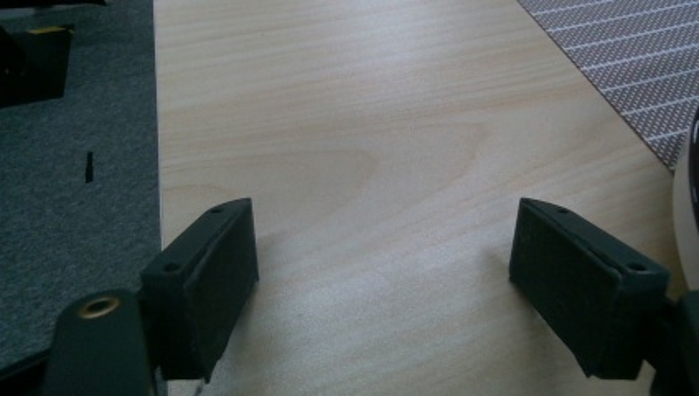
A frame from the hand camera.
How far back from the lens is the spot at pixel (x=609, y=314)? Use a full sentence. The distance between the lens and the spot at pixel (x=609, y=314) is 6.1 cm.
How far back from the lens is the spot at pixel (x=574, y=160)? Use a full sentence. The distance between the lens and the spot at pixel (x=574, y=160) is 12.4 cm.
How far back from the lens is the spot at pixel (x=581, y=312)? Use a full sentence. The distance between the lens and the spot at pixel (x=581, y=312) is 6.8 cm.
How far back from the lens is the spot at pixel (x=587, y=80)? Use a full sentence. The distance between the lens and the spot at pixel (x=587, y=80) is 14.4 cm.
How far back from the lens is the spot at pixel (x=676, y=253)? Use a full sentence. The distance between the lens and the spot at pixel (x=676, y=253) is 10.7 cm.
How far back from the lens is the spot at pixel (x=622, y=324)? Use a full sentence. The distance between the lens and the spot at pixel (x=622, y=324) is 6.1 cm.
